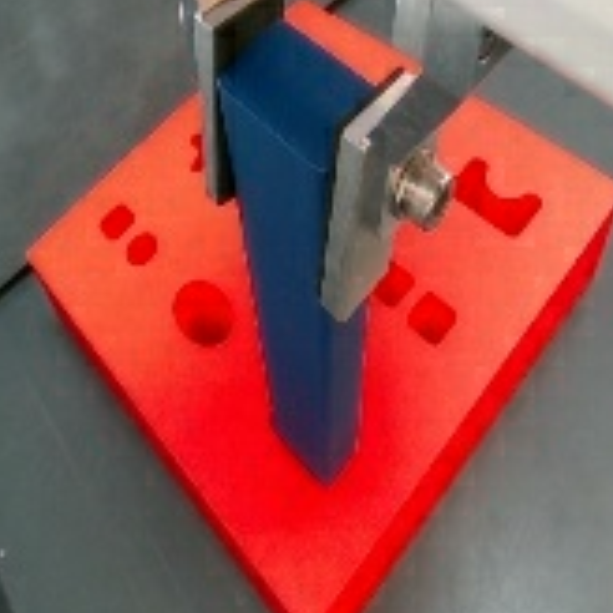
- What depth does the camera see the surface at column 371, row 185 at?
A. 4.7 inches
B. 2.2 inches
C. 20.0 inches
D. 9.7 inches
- A
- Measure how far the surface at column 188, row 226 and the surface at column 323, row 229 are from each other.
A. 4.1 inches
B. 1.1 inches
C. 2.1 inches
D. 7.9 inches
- D
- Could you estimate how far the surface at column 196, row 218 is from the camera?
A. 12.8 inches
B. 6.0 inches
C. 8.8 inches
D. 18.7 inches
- A
